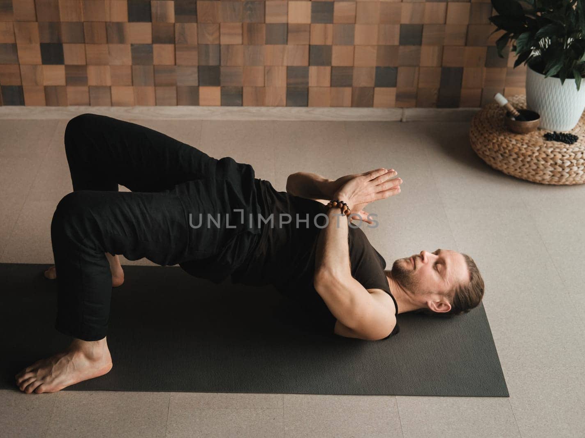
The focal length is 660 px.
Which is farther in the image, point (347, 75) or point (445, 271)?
point (347, 75)

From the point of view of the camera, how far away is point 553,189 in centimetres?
325

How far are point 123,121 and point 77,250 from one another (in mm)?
506

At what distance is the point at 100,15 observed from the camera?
348 centimetres

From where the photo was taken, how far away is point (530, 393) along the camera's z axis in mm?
2170

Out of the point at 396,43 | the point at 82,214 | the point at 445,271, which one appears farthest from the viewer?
the point at 396,43

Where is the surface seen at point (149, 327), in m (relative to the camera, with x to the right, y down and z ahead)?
(-0.50, 0.38, 2.32)

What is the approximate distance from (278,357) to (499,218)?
4.44 ft

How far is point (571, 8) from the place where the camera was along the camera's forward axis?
3021mm

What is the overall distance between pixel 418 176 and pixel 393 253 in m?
0.70

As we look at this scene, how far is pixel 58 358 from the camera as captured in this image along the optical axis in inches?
81.6

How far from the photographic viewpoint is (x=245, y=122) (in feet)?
12.2

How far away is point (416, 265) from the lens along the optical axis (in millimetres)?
2298

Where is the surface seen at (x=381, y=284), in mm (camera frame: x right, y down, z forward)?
(293, 215, 2186)

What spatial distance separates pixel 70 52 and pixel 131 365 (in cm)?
206

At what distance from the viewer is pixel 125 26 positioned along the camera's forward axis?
138 inches

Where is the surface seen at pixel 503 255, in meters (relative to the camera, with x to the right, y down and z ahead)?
(0.88, 0.15, 2.79)

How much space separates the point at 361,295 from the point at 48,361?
101 centimetres

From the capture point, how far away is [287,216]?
216 cm

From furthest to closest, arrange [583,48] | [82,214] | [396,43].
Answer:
[396,43], [583,48], [82,214]

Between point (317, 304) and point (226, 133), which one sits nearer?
point (317, 304)

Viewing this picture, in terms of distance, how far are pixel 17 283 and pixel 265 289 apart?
36.5 inches

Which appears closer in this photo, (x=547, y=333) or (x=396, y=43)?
(x=547, y=333)
